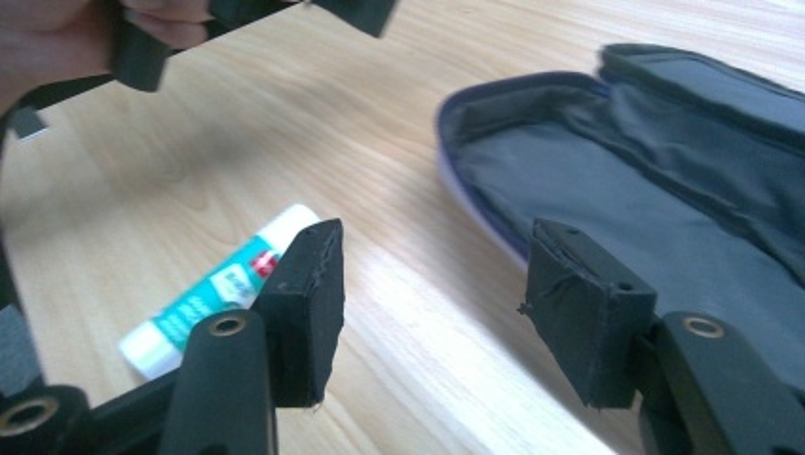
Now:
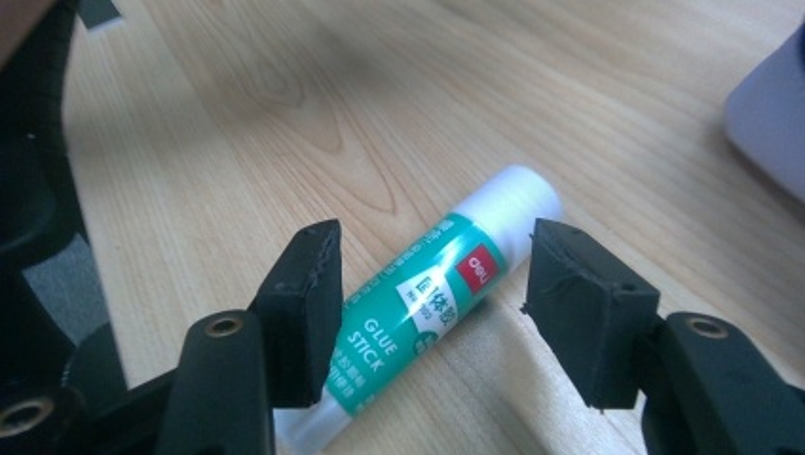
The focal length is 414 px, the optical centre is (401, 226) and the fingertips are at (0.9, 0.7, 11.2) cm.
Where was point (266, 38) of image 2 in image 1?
[160, 135]
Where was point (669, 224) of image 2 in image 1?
[409, 233]
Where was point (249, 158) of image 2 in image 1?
[141, 220]
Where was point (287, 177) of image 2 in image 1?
[167, 229]
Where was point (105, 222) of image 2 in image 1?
[29, 275]
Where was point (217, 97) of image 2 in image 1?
[120, 180]
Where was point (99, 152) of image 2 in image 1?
[26, 226]
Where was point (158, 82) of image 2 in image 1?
[75, 172]
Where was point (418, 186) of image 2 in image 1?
[254, 225]
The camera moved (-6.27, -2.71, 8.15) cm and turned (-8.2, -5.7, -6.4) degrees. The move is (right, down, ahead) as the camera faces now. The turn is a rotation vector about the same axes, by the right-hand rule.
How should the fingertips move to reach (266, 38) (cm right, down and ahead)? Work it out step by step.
Same point in image 1: (160, 135)
Lens distortion: small
Without the rotation = (160, 135) rotated by (8.2, 5.7, 6.4) degrees = (217, 52)
Parallax in x = 217 - 266 = -49 px
Pixels from centre = 217 - 401 = -184 px
Depth = (focal length * move right - pixels from centre * move ahead) / parallax = (414 * (-6.27) - (-184) * 8.15) / (-49) = (-2595.78 - (-1499.6)) / (-49) = -1096.18 / (-49) = 22.4 cm
Right of the camera: about -7.4 cm
Down from the camera: about -10.3 cm
From the fingertips = (right, down, depth) - fingertips = (-7.4, -10.3, 22.4) - (0.9, 0.7, 11.2) = (-8.3, -11.0, 11.2) cm
Between the fingers? no
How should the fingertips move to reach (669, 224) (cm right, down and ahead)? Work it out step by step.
Same point in image 1: (409, 233)
Lens distortion: small
Without the rotation = (409, 233) rotated by (8.2, 5.7, 6.4) degrees = (453, 177)
Parallax in x = 453 - 669 = -216 px
Pixels from centre = 453 - 401 = 52 px
Depth = (focal length * move right - pixels from centre * move ahead) / parallax = (414 * (-6.27) - 52 * 8.15) / (-216) = (-2595.78 - 423.8) / (-216) = -3019.58 / (-216) = 14.0 cm
Right of the camera = (x - centre x) * depth / focal length = (669 - 401) * 14.0 / 414 = 9.1 cm
Down from the camera = (y - centre y) * depth / focal length = (224 - 226) * 14.0 / 414 = -0.1 cm
From the fingertips = (right, down, depth) - fingertips = (9.1, -0.1, 14.0) - (0.9, 0.7, 11.2) = (8.2, -0.8, 2.8) cm
Between the fingers? no
